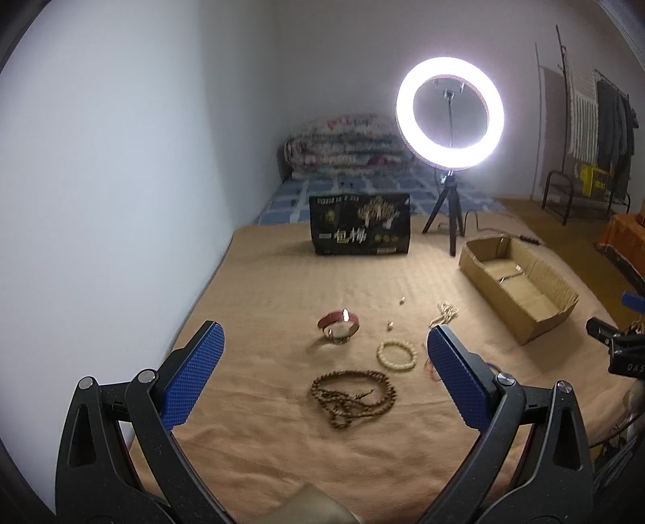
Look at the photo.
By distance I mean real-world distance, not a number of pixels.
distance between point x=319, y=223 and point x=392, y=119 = 927 millimetres
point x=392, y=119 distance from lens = 1140 millimetres
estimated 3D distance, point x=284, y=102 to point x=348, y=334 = 1502 millimetres
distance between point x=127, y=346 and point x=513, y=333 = 644 millimetres
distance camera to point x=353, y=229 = 581 millimetres
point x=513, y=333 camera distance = 323 millimetres
